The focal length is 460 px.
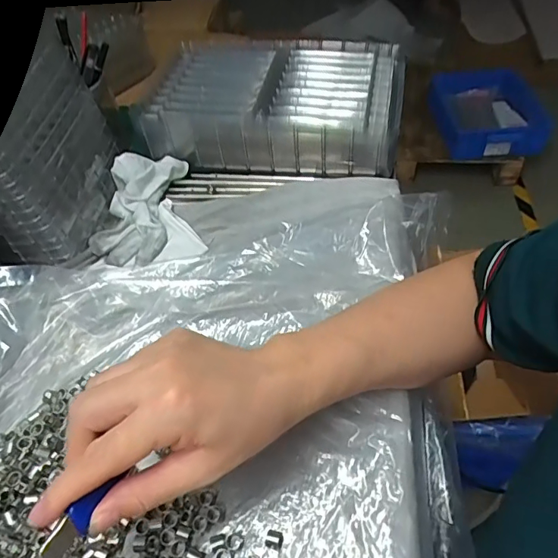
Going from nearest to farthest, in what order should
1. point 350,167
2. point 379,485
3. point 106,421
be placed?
point 106,421 → point 379,485 → point 350,167

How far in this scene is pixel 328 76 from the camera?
21.35 inches

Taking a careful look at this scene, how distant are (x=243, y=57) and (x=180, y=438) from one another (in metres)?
0.494

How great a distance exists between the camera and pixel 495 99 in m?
1.755

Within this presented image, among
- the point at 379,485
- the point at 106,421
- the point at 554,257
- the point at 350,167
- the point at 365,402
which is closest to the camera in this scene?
the point at 106,421

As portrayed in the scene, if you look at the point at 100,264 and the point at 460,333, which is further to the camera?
the point at 100,264

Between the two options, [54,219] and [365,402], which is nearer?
[365,402]

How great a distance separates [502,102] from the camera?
1.779 m

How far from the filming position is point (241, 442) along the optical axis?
0.235 meters

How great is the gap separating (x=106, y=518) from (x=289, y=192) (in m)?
0.331

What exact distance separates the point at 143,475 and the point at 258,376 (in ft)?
0.248

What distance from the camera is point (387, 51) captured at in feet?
1.934

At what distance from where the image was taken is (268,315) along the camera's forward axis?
39.9 cm

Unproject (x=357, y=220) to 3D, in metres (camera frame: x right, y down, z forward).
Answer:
(0.077, -0.057, 0.451)

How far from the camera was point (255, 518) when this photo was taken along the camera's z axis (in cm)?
29.9

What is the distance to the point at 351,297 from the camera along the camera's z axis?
1.306 ft

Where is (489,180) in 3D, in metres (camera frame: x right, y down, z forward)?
(0.766, -0.360, 1.684)

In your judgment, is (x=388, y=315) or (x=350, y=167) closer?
(x=388, y=315)

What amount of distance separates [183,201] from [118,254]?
3.70 inches

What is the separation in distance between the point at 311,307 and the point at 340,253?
0.067 m

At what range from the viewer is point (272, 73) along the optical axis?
0.545 m

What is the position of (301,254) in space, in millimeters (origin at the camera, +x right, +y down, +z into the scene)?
(20, -23, 424)

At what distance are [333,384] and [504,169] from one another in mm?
1591
